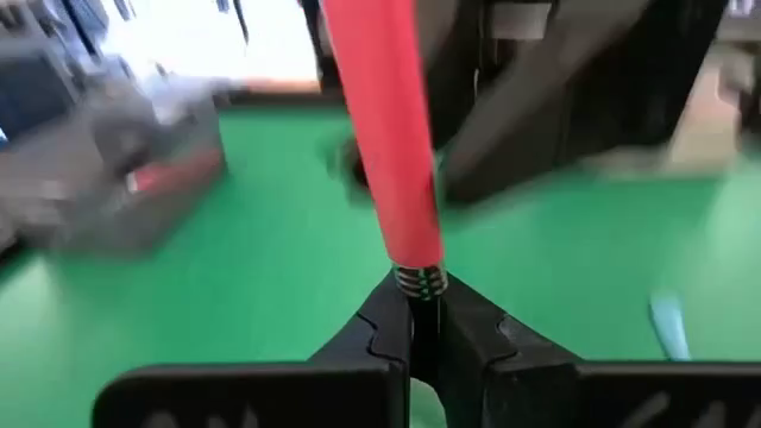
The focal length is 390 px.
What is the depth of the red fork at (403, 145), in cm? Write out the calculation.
Real size ≈ 1.3 cm
Opposite edges: (359, 152), (431, 142)
Size in the image = sqrt((431 - 359)^2 + (152 - 142)^2) = 73 px
Distance from the camera = focal length * real size / size in the image = 390 * 1.3 / 73 = 6.9 cm
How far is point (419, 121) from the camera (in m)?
0.068
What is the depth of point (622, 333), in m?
0.244
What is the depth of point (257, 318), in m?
0.277
